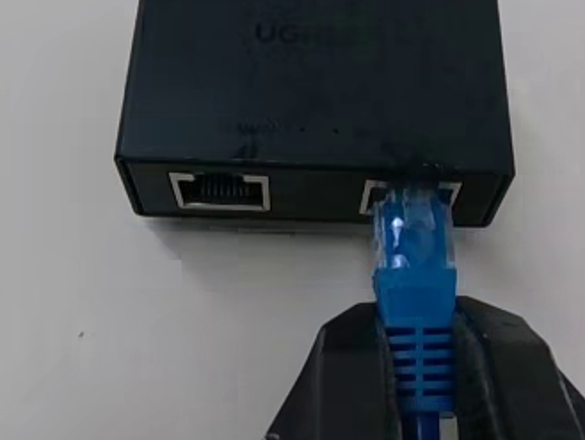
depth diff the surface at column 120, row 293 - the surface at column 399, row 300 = 0.9 inches.
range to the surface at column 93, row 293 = 4.3 inches.
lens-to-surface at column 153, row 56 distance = 4.0 inches.
